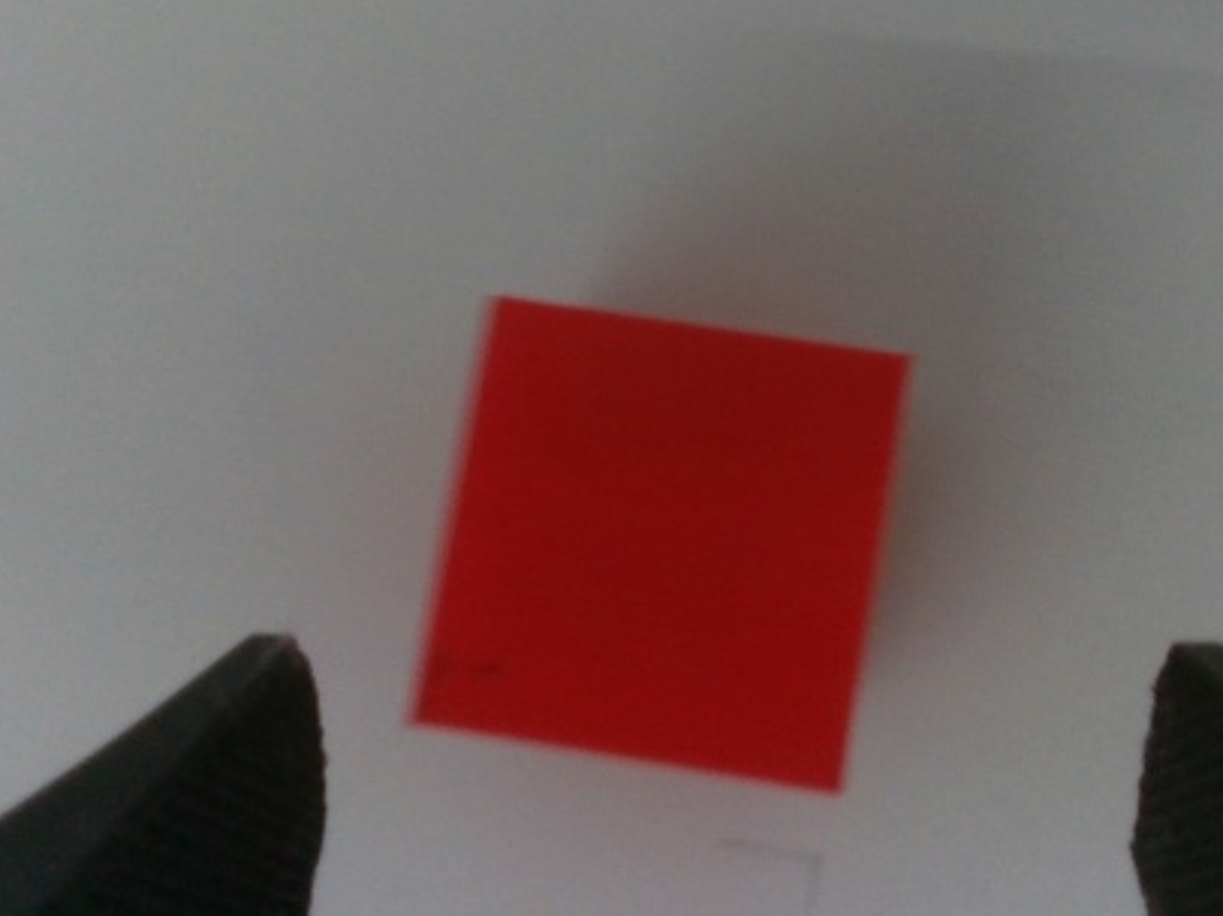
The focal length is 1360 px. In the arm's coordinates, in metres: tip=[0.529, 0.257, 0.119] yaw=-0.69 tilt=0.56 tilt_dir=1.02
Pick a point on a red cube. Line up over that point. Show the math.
Red cube: at (661, 558)
Going straight down, the gripper lands at: (737, 726)
Offset right in the image: about -0.009 m
Offset up in the image: about 0.020 m
Image right, in the arm's axes = (cos(yaw), sin(yaw)) = (cos(-0.69), sin(-0.69)) = (0.771, -0.637)
Image up, in the arm's axes = (-sin(yaw), cos(yaw)) = (0.637, 0.771)
Move = offset right * image right + offset up * image up = -0.009 * (0.771, -0.637) + 0.020 * (0.637, 0.771) = (0.006, 0.021) m
Goal = tip + move = (0.529, 0.257) + (0.006, 0.021) = (0.535, 0.278) m
Length of the move = sqrt(0.006^2 + 0.021^2) = 0.022 m
Lined up before the move (within 0.02 m)? 0.022 >= 0.02, so no
